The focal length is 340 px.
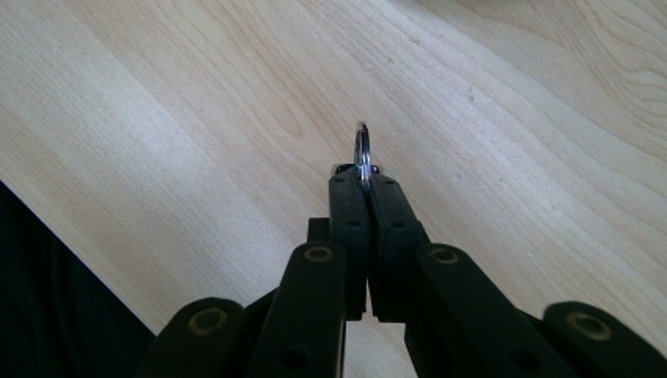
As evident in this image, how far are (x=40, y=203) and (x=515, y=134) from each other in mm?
258

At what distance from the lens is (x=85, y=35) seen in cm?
17.9

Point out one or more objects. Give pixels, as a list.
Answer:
- metal ring [362, 153]

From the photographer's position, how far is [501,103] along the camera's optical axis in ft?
0.592

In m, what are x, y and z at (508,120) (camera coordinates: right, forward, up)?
(0.094, 0.181, 0.036)

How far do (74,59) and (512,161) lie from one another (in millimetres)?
239

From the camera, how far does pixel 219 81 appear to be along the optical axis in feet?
0.591

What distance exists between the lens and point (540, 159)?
182 mm

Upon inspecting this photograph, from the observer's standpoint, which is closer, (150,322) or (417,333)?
(417,333)

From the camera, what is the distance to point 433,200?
0.602 feet

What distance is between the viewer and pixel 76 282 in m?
0.193

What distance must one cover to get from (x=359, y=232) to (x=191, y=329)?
40 millimetres

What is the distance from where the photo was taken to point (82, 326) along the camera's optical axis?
0.645 ft

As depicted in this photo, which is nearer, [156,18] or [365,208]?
[365,208]

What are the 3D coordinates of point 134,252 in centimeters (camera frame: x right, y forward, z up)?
(-10.8, 18.5, -3.5)

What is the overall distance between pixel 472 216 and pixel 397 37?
0.103 meters

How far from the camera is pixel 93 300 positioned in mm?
194
